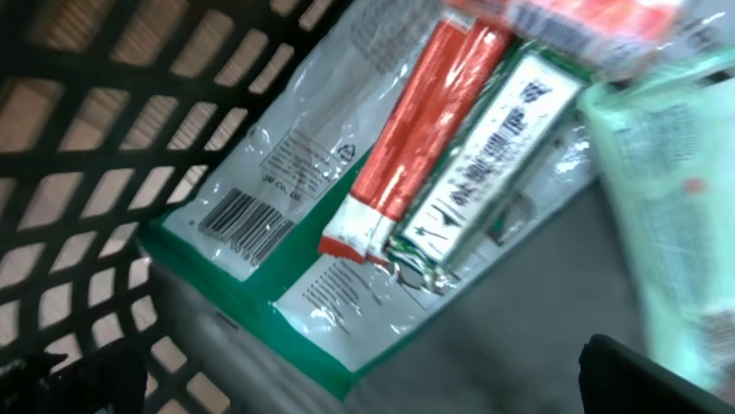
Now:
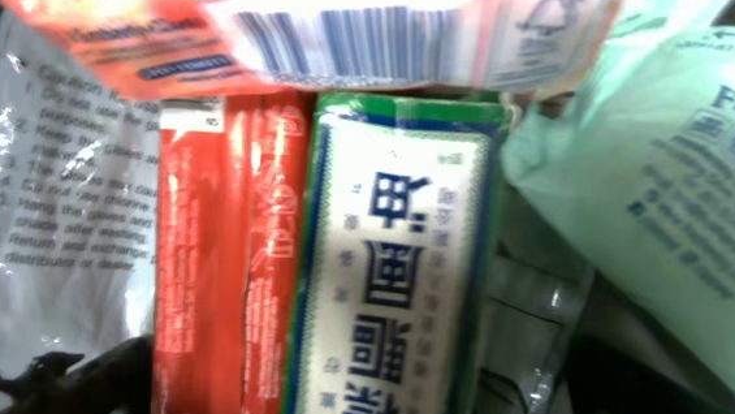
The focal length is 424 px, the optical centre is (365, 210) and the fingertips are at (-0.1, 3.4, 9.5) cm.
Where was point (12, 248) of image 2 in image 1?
[355, 36]
